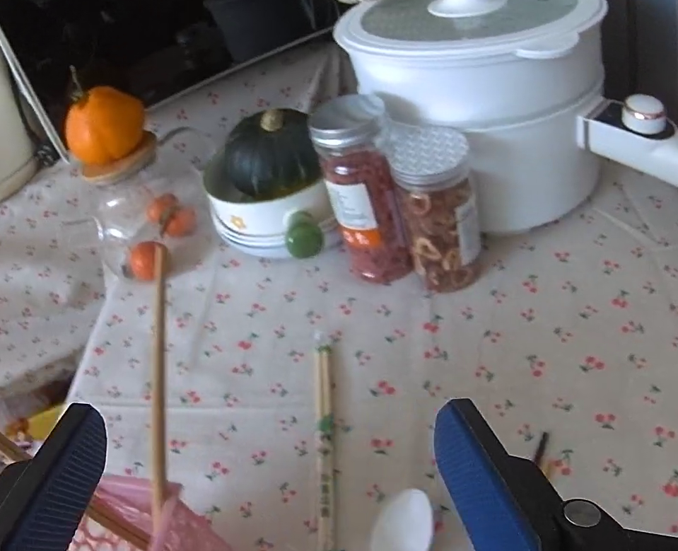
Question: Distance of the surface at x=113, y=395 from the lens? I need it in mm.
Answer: Roughly 411 mm from the viewpoint.

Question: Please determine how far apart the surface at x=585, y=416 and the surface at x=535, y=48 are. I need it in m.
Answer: The distance is about 0.238 m.

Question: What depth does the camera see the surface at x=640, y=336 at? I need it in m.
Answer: Somewhere near 0.335 m.

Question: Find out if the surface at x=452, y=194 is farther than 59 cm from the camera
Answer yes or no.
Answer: no

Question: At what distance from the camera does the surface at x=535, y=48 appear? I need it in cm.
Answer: Looks like 30.4 cm.

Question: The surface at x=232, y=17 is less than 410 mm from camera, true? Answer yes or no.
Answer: no

